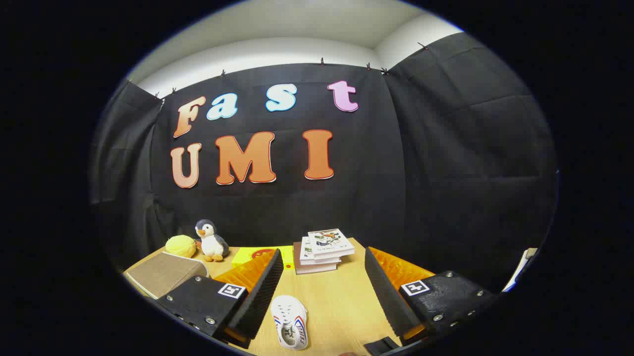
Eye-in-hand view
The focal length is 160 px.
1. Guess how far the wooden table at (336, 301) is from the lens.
33.7 centimetres
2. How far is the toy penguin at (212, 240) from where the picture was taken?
56.0 centimetres
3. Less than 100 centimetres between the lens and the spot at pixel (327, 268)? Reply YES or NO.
YES
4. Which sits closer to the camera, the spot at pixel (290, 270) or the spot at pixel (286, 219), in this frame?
the spot at pixel (290, 270)
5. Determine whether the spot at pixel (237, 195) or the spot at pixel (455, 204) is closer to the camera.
the spot at pixel (455, 204)
